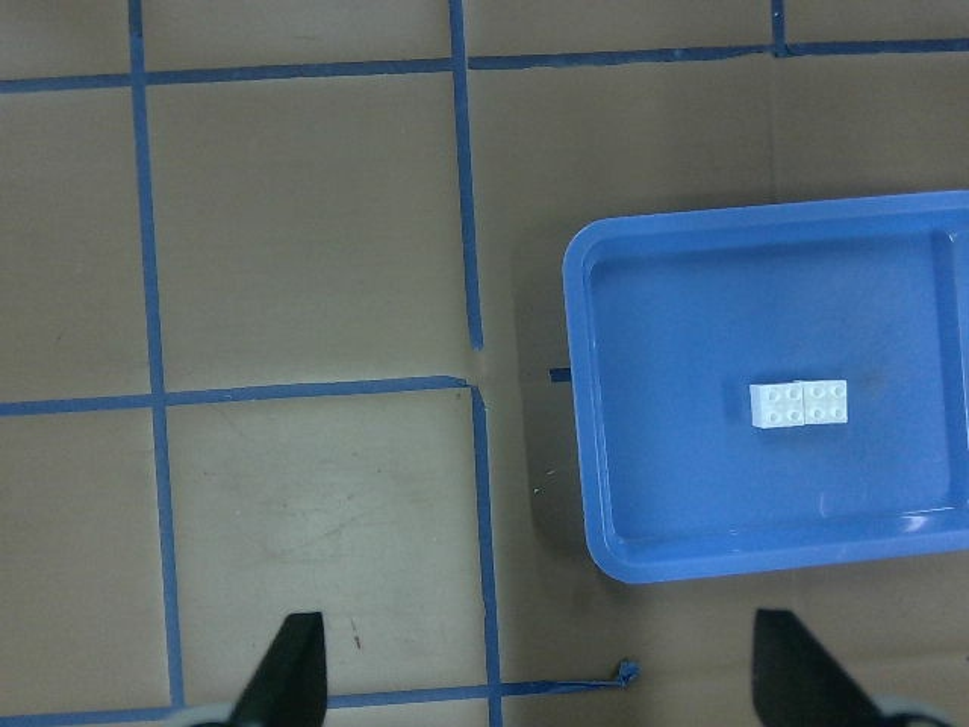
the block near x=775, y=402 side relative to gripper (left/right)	right
